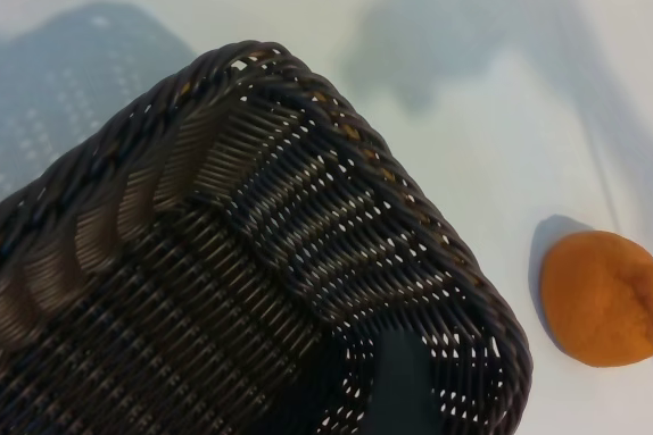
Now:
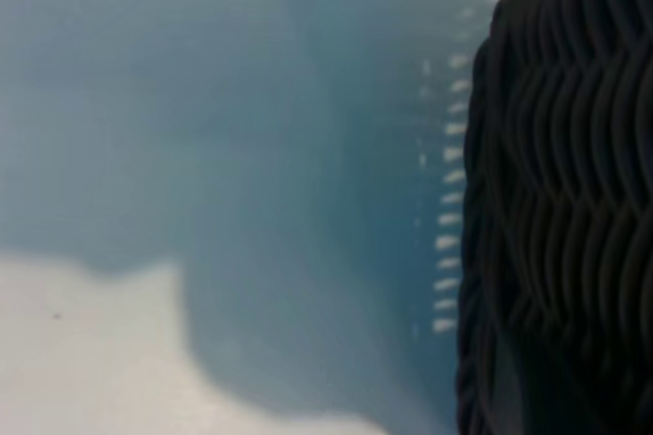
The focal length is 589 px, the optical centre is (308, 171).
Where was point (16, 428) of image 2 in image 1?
out of view
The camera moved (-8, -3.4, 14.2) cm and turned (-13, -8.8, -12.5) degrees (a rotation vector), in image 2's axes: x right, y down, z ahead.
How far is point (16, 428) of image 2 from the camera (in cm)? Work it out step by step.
Same point in image 1: out of view, so can't triangulate
Depth by eye ≈ 12.5 cm
